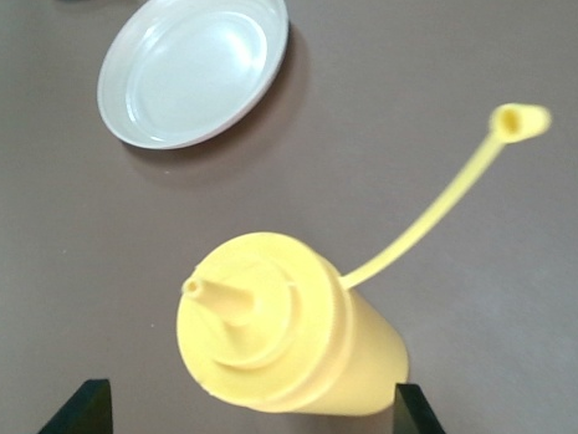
Tell me if the spot at (515,175) is farther away than the bottle at (286,325). Write 1 for yes and 0 for no.
Answer:
1
How far back from the lens is the spot at (50,401)?
Answer:
38.3 centimeters
Need depth of the spot at (197,391) from the camera.
Answer:
34.0 centimeters
The spot at (39,310) vs the spot at (472,428): is the first one farther from the camera? Write 1 for yes and 0 for no.
Answer:
1
what's the real distance the spot at (262,111) to the bottle at (286,325)
Answer:
28.9 centimeters
What distance separates the spot at (262,111) from the camera?
Answer:
41.2 centimeters
Depth of the spot at (25,342) from the viewer?
Answer:
41.4 centimeters
